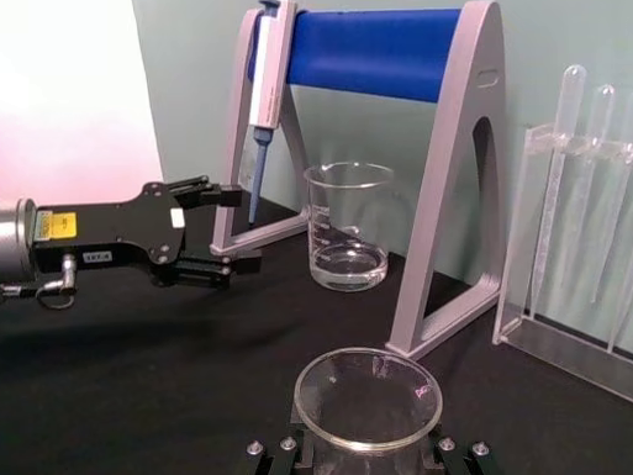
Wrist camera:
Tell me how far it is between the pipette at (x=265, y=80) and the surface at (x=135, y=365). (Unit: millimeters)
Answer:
Around 288 millimeters.
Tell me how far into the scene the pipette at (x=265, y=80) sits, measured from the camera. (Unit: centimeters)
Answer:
Around 48.0 centimeters.
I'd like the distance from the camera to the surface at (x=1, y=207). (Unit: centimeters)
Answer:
Around 32.1 centimeters.
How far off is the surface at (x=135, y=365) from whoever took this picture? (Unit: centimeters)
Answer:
Around 40.7 centimeters.
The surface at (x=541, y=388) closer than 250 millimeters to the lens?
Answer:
Nope.
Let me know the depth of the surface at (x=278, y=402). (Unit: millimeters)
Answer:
Around 362 millimeters.
